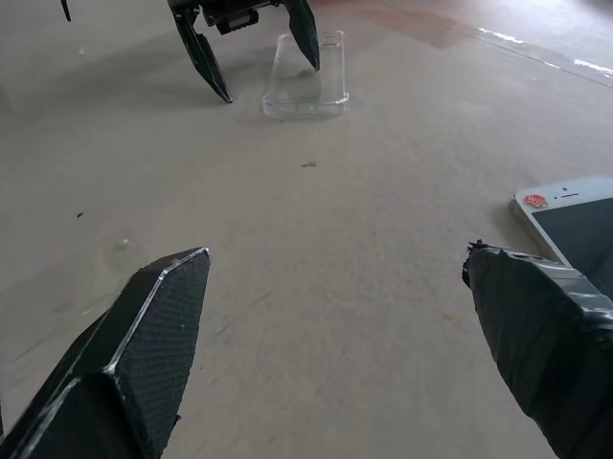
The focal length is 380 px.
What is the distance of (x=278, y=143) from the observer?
0.243 metres

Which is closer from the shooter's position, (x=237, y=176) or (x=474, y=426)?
(x=474, y=426)

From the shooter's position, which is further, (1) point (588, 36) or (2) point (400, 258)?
(1) point (588, 36)

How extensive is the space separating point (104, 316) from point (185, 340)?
2.0 cm

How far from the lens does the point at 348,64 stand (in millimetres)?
298

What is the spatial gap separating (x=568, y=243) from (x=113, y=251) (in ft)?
0.717

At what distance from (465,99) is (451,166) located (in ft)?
0.226

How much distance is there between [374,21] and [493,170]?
0.210 meters

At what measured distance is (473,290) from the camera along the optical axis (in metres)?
0.096

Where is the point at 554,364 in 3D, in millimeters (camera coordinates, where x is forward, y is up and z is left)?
(66, -24, -45)

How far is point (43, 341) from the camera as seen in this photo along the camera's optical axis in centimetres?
16.3

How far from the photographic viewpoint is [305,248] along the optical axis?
187 millimetres

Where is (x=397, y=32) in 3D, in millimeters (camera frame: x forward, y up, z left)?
(324, 170, -83)

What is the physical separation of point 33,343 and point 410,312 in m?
0.164

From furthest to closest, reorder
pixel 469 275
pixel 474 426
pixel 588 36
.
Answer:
pixel 588 36 > pixel 474 426 > pixel 469 275

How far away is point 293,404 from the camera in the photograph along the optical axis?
140 millimetres

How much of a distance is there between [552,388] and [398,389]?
8.0 centimetres

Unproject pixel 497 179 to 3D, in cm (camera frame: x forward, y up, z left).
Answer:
(20.2, 2.7, -10.6)

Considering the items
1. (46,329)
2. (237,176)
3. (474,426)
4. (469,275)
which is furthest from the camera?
(237,176)

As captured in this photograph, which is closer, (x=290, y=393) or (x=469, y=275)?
(x=469, y=275)

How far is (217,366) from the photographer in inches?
5.96

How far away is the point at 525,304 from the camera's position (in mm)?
75

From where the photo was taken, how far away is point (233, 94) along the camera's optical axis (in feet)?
0.938
